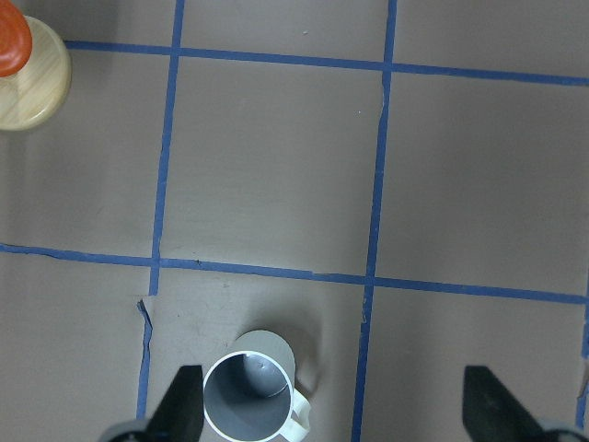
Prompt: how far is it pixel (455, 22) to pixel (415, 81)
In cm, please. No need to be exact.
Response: Somewhere around 8 cm.

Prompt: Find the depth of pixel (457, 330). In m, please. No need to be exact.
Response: 0.47 m or so.

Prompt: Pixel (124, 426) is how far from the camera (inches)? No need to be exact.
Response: Pixel (124, 426) sits about 19 in away.

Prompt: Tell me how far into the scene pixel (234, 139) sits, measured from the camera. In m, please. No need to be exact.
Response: Depth: 0.48 m.

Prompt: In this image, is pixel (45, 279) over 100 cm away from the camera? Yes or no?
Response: no

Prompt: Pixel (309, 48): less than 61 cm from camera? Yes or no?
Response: yes

